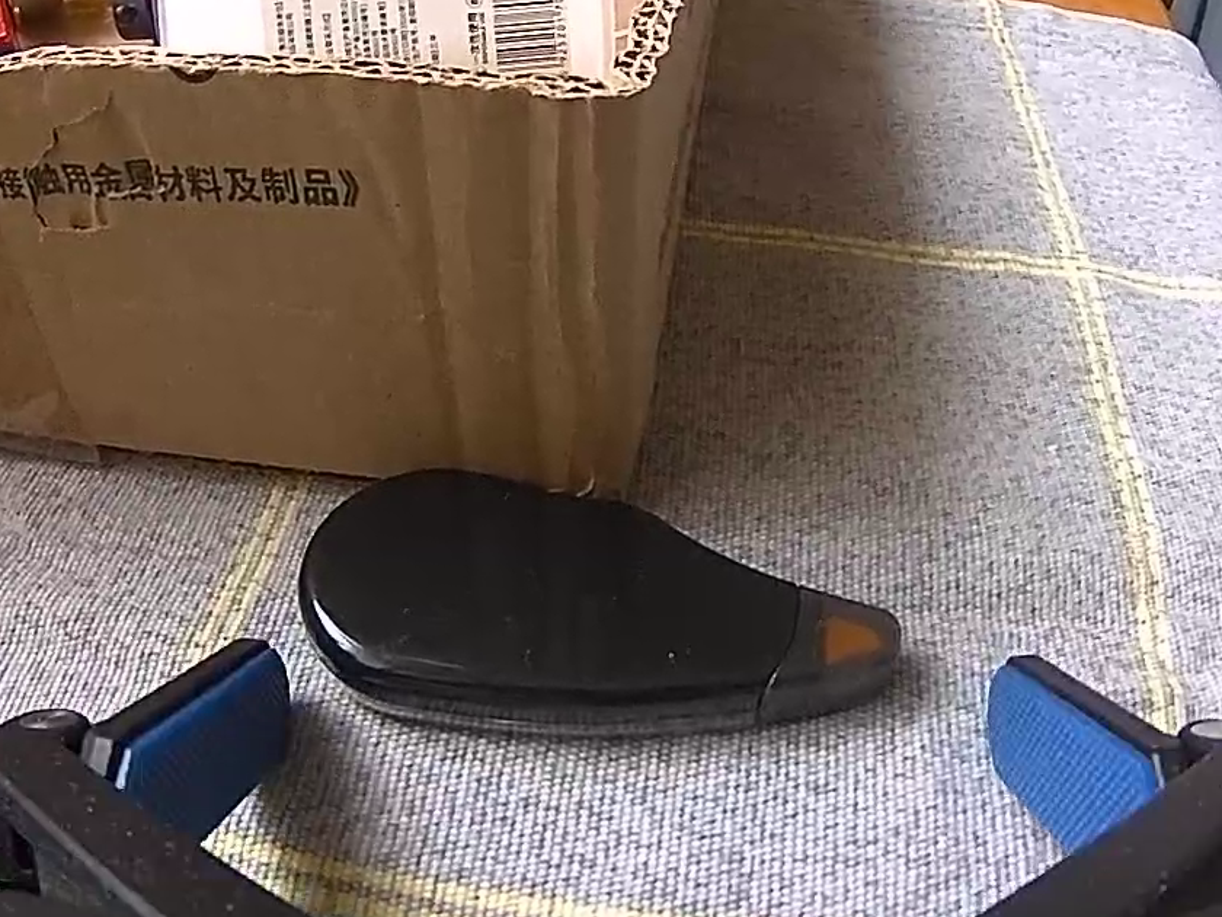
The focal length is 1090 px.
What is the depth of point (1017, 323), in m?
0.215
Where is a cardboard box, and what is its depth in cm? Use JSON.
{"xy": [127, 287], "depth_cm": 14.7}
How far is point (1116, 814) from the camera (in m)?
0.096
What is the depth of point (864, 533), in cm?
17.4
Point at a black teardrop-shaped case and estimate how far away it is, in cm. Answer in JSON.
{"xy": [578, 607], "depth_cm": 15.0}
